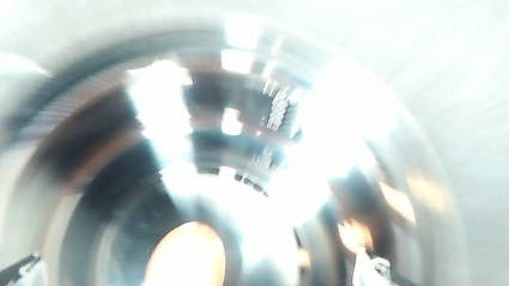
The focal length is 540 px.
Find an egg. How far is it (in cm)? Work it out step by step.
Location: (183, 274)
Edge pixels: (145, 276), (224, 276)
Size in the image = 224 − 145 = 79 px
Real size ≈ 5.0 cm
Depth = focal length × real size / size in the image = 540 × 5.0 / 79 = 34.2 cm
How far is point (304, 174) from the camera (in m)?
0.312
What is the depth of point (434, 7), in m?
0.423
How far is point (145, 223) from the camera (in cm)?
34.5
